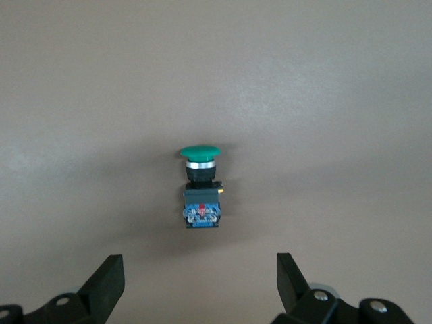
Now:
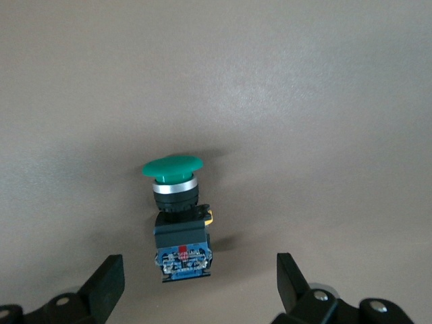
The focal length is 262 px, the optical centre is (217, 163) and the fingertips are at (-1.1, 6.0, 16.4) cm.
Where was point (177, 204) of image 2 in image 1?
[201, 176]
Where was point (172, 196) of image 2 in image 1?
[198, 170]
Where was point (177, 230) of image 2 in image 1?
[199, 194]
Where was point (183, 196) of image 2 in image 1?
[206, 171]
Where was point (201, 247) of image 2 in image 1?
[214, 207]
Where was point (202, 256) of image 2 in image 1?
[213, 213]
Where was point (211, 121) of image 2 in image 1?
[228, 124]
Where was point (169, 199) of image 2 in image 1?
[196, 172]
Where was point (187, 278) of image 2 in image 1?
[202, 227]
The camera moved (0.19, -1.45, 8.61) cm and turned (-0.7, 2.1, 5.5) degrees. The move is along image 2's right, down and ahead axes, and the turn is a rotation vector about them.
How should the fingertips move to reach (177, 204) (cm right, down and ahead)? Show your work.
In image 1: (201, 176)
Lens distortion: small
With the camera's turn undone = (201, 176) rotated by (0.7, -2.1, -5.5) degrees = (193, 175)
Parallax in y = 175 - 204 = -29 px
Pixels from centre = 175 - 163 = 12 px
Depth = (focal length * move down - pixels from centre * move ahead) / parallax = (262 * (-1.45) - 12 * 8.61) / (-29) = (-379.9 - 103.32) / (-29) = -483.22 / (-29) = 16.7 cm
Right of the camera = (x - centre x) * depth / focal length = (177 - 217) * 16.7 / 262 = -2.5 cm
Down from the camera = (y - centre y) * depth / focal length = (204 - 163) * 16.7 / 262 = 2.6 cm
Offset = (right, down, depth) - fingertips = (-2.5, 2.6, 16.7) - (-1.1, 6.0, 16.4) = (-1.4, -3.4, 0.3) cm
Between the fingers? no
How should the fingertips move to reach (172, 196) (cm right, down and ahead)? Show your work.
In image 1: (198, 170)
Lens distortion: small
With the camera's turn undone = (198, 170) rotated by (0.7, -2.1, -5.5) degrees = (189, 169)
Parallax in y = 169 - 196 = -27 px
Pixels from centre = 169 - 163 = 6 px
Depth = (focal length * move down - pixels from centre * move ahead) / parallax = (262 * (-1.45) - 6 * 8.61) / (-27) = (-379.9 - 51.66) / (-27) = -431.56 / (-27) = 16.0 cm
Right of the camera = (x - centre x) * depth / focal length = (172 - 217) * 16.0 / 262 = -2.7 cm
Down from the camera = (y - centre y) * depth / focal length = (196 - 163) * 16.0 / 262 = 2.0 cm
Offset = (right, down, depth) - fingertips = (-2.7, 2.0, 16.0) - (-1.1, 6.0, 16.4) = (-1.6, -4.0, -0.4) cm
Between the fingers? no
